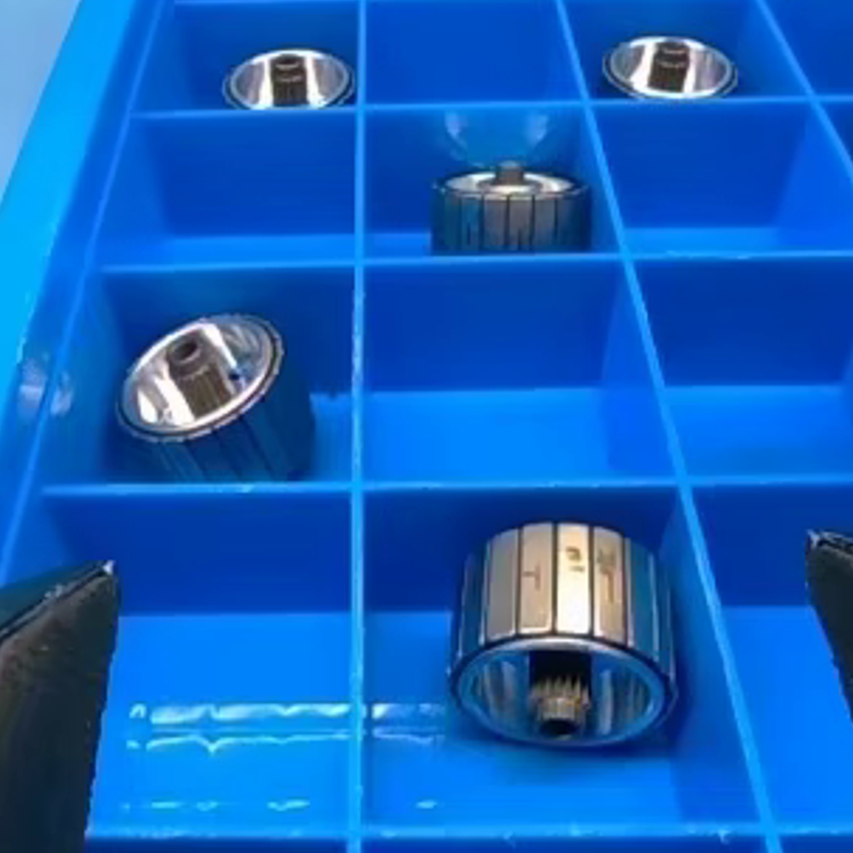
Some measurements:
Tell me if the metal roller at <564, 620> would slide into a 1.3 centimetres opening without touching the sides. No
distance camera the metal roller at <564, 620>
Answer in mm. ~156 millimetres
